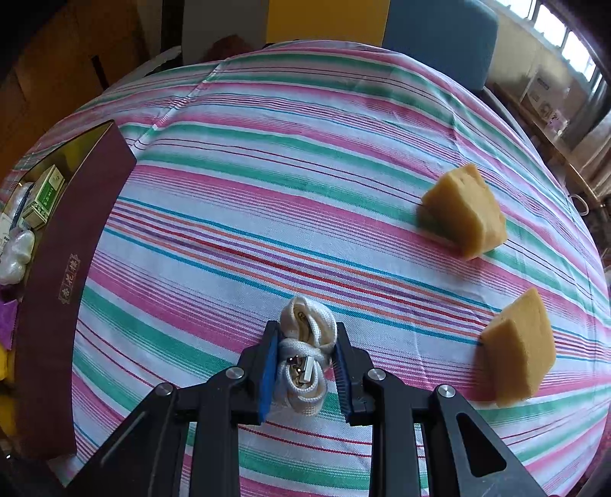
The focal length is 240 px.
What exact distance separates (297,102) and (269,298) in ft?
0.72

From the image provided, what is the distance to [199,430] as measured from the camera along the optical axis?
0.163ft

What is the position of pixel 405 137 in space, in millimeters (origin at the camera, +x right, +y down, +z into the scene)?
(108, -139, 206)

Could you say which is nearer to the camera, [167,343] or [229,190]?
[167,343]

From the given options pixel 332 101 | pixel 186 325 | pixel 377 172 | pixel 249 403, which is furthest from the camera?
pixel 332 101

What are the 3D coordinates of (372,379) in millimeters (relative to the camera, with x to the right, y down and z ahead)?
(24, 39, 74)

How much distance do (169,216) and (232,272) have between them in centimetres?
6.9

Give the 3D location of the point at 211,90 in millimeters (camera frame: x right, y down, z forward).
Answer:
(-124, -238, 232)

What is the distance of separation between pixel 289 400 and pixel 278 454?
0.04m

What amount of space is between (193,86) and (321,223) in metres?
0.30

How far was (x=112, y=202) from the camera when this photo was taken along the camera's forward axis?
0.15 m

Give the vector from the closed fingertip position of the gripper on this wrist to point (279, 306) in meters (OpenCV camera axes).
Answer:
(-0.015, -0.015, 0.002)

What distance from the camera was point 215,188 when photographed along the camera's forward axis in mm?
161

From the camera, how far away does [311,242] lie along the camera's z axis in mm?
149

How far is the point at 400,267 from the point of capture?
0.15 metres

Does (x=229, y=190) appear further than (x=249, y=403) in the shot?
Yes

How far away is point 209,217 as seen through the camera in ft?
0.50

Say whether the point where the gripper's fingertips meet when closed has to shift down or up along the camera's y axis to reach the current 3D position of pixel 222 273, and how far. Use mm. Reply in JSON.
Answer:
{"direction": "up", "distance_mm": 33}

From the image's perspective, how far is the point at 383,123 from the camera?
21.2 cm

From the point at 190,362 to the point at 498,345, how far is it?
192 mm

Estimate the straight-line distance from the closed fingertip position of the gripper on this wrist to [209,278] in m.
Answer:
0.07

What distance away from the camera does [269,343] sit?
0.10m

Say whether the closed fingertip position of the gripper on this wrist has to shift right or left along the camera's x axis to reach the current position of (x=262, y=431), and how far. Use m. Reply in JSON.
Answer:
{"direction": "left", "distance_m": 0.023}

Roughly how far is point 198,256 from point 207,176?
0.233 feet

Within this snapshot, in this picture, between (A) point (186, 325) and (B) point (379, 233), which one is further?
(B) point (379, 233)

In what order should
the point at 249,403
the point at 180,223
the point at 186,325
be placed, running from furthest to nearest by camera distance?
the point at 180,223
the point at 186,325
the point at 249,403

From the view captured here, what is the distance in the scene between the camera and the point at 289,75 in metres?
0.23
